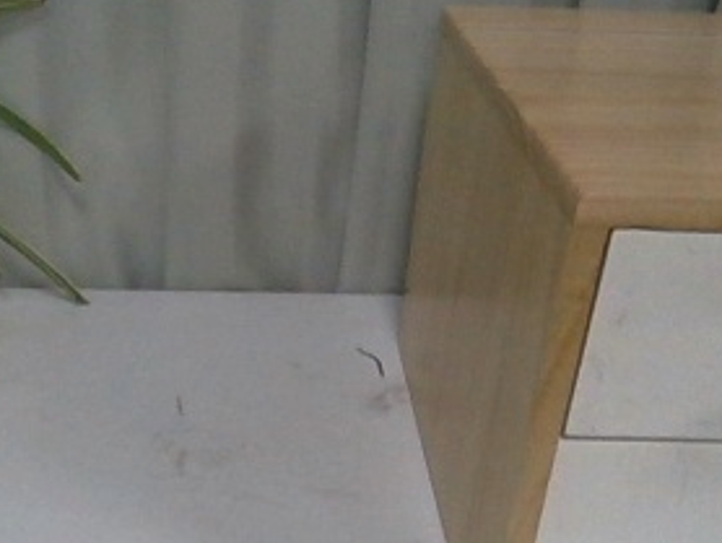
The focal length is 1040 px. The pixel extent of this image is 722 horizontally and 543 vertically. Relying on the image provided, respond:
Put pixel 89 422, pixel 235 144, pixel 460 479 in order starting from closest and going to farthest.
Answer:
pixel 460 479 → pixel 89 422 → pixel 235 144

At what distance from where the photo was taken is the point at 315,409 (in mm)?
594

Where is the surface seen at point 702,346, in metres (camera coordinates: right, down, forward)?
(0.112, 0.026, 0.363)

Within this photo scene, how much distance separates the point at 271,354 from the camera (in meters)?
0.642

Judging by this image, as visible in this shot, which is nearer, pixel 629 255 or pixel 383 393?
pixel 629 255

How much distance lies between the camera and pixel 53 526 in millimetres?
481

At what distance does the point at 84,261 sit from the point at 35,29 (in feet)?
0.525

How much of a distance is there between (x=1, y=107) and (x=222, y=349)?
201mm

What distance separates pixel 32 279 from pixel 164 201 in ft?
0.354

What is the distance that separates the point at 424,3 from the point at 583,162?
272 mm

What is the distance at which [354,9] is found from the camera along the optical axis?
0.619m

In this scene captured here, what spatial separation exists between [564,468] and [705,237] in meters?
0.095

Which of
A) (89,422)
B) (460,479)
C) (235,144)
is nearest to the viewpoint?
(460,479)

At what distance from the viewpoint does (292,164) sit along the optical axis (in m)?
0.667

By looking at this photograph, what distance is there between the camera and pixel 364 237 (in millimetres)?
697

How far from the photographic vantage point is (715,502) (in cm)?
39.5

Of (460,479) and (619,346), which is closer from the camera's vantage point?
(619,346)

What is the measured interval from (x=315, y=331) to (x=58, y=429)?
19.1 cm

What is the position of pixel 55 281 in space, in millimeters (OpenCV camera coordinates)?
(-204, 7, 676)

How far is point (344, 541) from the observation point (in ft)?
1.625

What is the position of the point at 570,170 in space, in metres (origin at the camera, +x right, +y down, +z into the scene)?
(0.067, -0.032, 0.355)

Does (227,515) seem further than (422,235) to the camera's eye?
No

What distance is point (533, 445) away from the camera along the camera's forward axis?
0.375 m
